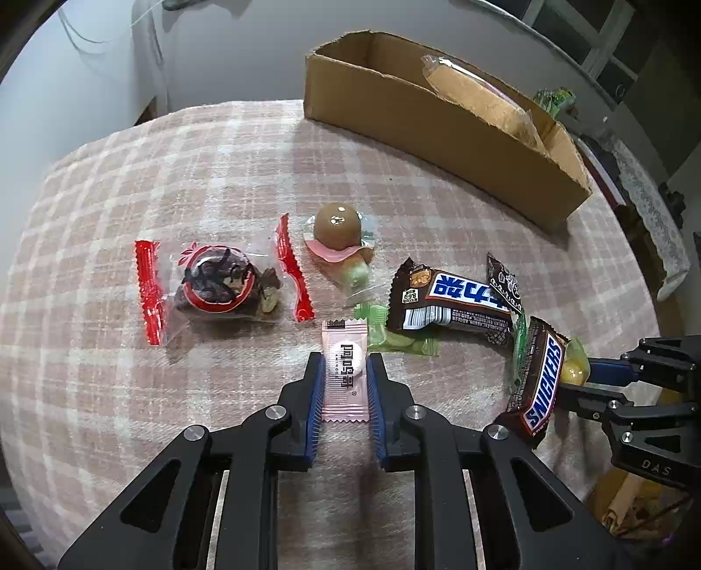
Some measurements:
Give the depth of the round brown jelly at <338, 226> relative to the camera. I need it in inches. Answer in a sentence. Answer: The round brown jelly at <338, 226> appears at a camera distance of 5.5 in.
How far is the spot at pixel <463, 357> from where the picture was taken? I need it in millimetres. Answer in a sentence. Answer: Relative to the camera, the spot at pixel <463, 357> sits at a depth of 136 mm.
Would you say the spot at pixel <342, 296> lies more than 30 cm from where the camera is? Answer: no
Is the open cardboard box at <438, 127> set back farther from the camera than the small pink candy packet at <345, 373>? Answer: yes
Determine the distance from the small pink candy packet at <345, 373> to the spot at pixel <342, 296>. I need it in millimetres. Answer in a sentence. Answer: The real-world distance between the small pink candy packet at <345, 373> and the spot at pixel <342, 296> is approximately 40 mm.
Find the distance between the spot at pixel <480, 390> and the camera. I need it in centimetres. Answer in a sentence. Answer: The depth of the spot at pixel <480, 390> is 13.0 cm.
